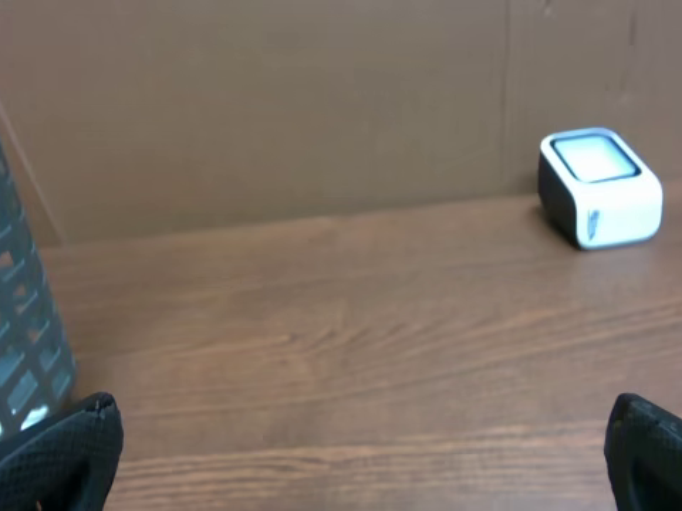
Give an estimate of the distance between pixel (44, 105) and pixel (505, 257). (Unit: inches)

23.3

Say the depth of pixel (44, 105). (Unit: inches)

23.4

What's the camera's distance to pixel (158, 188)? (Unit: inches)

25.1

Compute the norm of the vector from pixel (600, 149) to pixel (108, 294). (Unit: inches)

22.2

What distance is pixel (85, 301) from the camera at? (Unit: inches)

20.4

Depth check: is pixel (108, 294) in front of pixel (414, 457) from the camera's point of view?

No.

